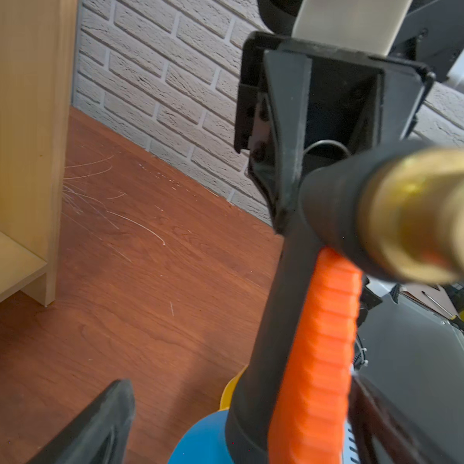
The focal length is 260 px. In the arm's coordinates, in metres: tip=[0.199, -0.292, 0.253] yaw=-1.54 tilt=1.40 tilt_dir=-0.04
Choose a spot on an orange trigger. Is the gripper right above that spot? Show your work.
Orange trigger: at (318, 342)
Going straight down, the gripper lands at: (242, 386)
Offset right in the picture: about 0.008 m
Offset up in the picture: about -0.002 m
Picture right, in the arm's axes = (cos(yaw), sin(yaw)) = (cos(-1.54), sin(-1.54)) = (0.031, -1.000)
Picture up, in the arm's axes = (-sin(yaw), cos(yaw)) = (1.000, 0.031)
Move = offset right * picture right + offset up * picture up = 0.008 * (0.031, -1.000) + (-0.002) * (1.000, 0.031) = (-0.002, -0.008) m
Target = tip + move = (0.199, -0.292) + (-0.002, -0.008) = (0.197, -0.300) m
Length of the move = sqrt((-0.002)^2 + (-0.008)^2) = 0.008 m
Lined up (within 0.02 m)? 0.008 < 0.02, so yes
